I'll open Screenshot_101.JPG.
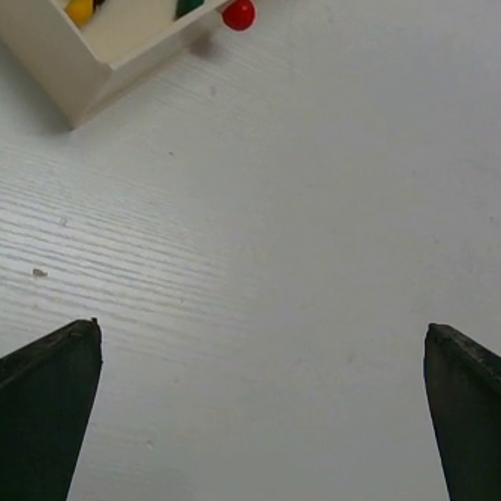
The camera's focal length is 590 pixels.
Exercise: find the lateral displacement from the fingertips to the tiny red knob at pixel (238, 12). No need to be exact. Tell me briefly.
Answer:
Approximately 2 centimeters to the left.
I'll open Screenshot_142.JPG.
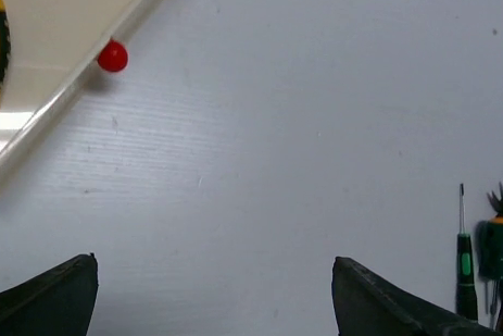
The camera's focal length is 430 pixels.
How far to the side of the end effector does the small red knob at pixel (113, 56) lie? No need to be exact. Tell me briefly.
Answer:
From here, 6 centimeters to the left.
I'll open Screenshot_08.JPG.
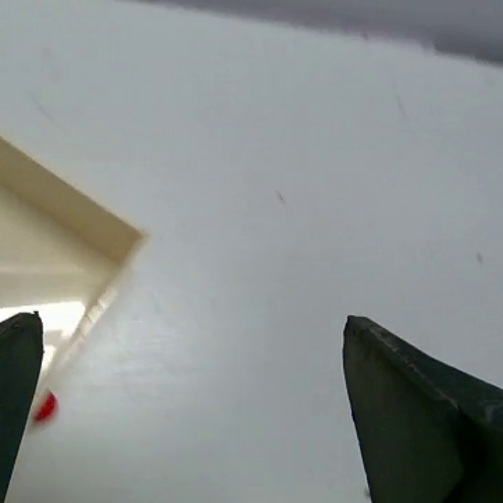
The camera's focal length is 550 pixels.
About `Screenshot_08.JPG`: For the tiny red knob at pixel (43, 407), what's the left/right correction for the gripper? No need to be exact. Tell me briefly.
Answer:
Around 9 centimeters to the left.
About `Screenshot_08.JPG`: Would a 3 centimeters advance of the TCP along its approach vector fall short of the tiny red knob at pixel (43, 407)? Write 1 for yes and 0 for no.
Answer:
1
